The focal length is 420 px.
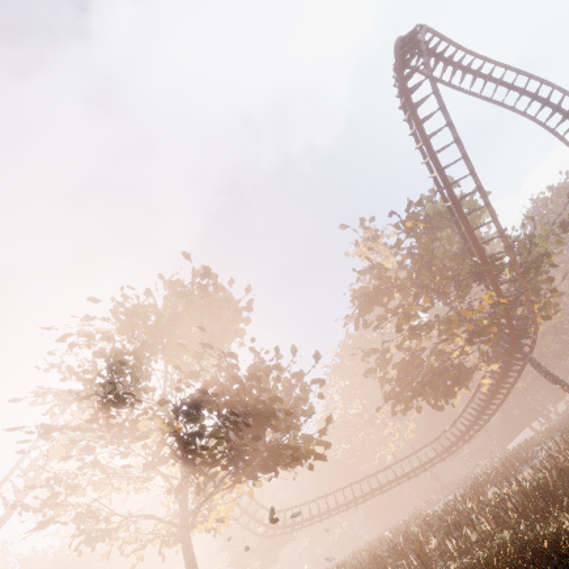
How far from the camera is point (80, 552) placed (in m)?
14.7

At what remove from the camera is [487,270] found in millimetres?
22764

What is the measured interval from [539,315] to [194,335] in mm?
24307

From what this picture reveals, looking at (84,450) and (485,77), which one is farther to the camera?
(485,77)

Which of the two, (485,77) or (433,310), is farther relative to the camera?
(433,310)

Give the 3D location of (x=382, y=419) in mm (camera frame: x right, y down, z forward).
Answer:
(12771, 17648, 52059)

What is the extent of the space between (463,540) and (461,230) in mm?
15668

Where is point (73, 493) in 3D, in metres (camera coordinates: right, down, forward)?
(-6.82, 6.87, 13.35)

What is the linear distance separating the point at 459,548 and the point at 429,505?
38327 millimetres

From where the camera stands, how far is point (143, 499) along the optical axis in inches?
1976

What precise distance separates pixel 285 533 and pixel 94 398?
89.4 ft

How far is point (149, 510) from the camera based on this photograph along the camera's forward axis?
149ft

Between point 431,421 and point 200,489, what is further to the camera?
point 431,421

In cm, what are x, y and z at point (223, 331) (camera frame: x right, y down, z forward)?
(-272, 223, 1889)

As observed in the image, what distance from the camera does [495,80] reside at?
29.8m

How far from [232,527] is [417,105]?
4353cm

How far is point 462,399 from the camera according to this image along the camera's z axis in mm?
70894

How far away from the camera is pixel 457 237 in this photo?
28906 mm

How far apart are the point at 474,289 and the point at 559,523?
67441 mm

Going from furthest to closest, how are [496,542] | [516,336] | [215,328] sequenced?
[516,336], [215,328], [496,542]

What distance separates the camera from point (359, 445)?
5659 centimetres

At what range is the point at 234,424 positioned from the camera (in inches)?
509

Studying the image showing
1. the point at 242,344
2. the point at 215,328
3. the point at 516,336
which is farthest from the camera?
the point at 516,336
